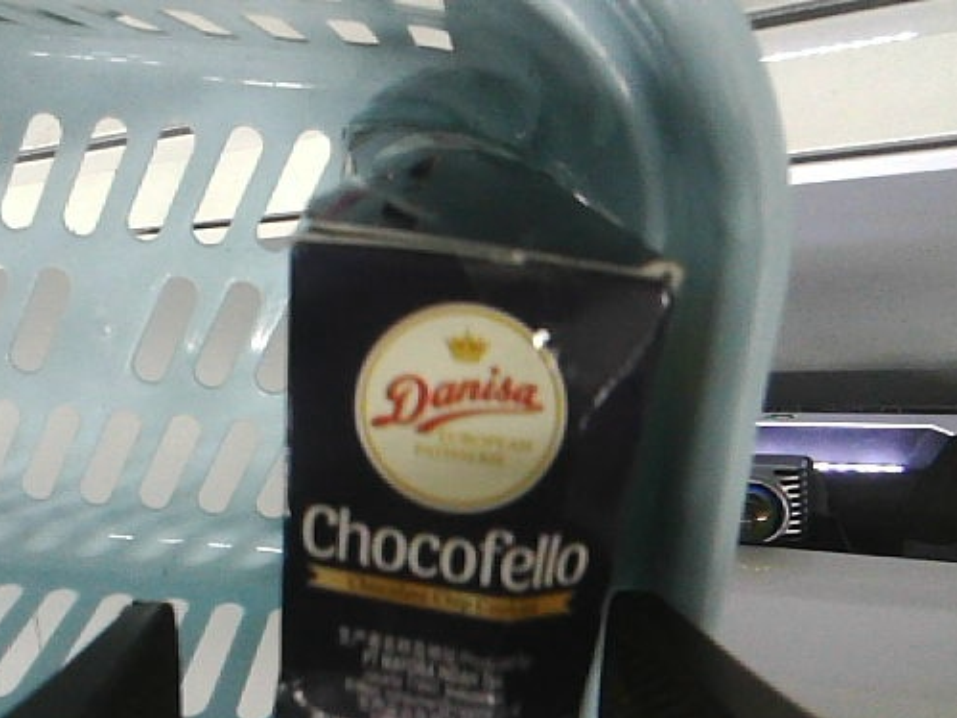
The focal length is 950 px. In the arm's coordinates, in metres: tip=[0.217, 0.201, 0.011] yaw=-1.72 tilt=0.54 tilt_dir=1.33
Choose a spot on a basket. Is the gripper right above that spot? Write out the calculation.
Basket: at (39, 200)
Going straight down, the gripper lands at: (392, 668)
Error right in the image ≈ -0.164 m
Error up in the image ≈ 0.042 m
Image right, in the arm's axes = (cos(yaw), sin(yaw)) = (cos(-1.72), sin(-1.72)) = (-0.149, -0.989)
Image up, in the arm's axes = (-sin(yaw), cos(yaw)) = (0.989, -0.149)
Move = error right * image right + error up * image up = -0.164 * (-0.149, -0.989) + 0.042 * (0.989, -0.149) = (0.066, 0.156) m
Goal = tip + move = (0.217, 0.201) + (0.066, 0.156) = (0.283, 0.357) m
Length of the move = sqrt(0.066^2 + 0.156^2) = 0.169 m
Lined up (within 0.02 m)? 0.169 >= 0.02, so no
